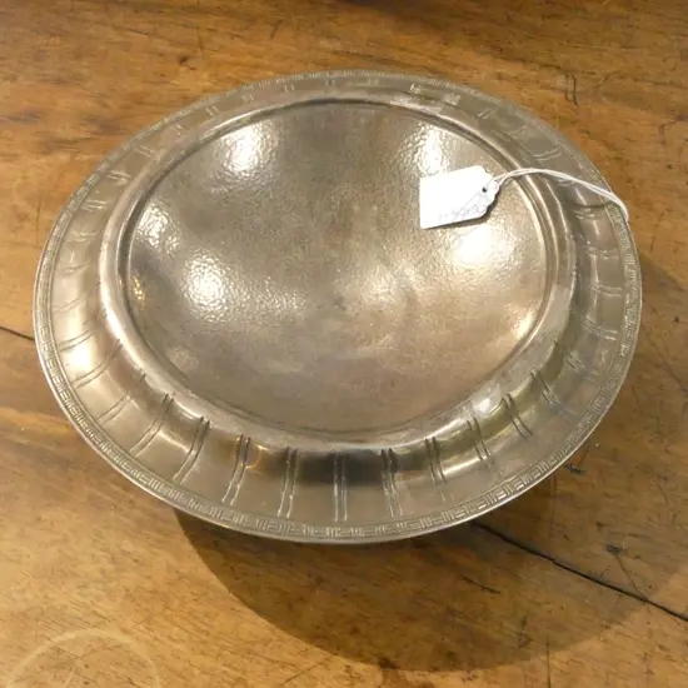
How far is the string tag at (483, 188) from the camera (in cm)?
48.2
